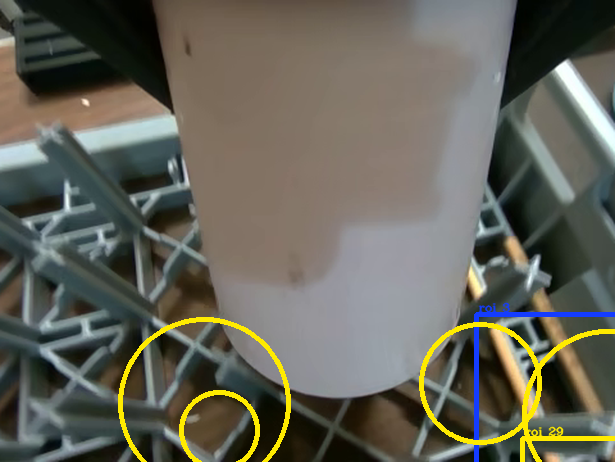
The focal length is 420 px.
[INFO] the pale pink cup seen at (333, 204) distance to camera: 6.7 cm.
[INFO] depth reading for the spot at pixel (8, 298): 23.2 cm.
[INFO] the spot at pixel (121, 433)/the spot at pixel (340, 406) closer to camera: The spot at pixel (121, 433).
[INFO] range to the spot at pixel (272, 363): 9.2 cm.
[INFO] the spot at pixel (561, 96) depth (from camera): 17.0 cm.
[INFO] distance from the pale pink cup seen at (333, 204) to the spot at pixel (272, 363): 4.3 cm.
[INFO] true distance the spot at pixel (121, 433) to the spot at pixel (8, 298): 11.2 cm.
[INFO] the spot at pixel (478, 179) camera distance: 7.4 cm.
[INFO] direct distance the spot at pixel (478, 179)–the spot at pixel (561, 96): 13.3 cm.
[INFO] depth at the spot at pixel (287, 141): 6.4 cm.
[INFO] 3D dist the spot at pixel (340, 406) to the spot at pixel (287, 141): 17.2 cm.
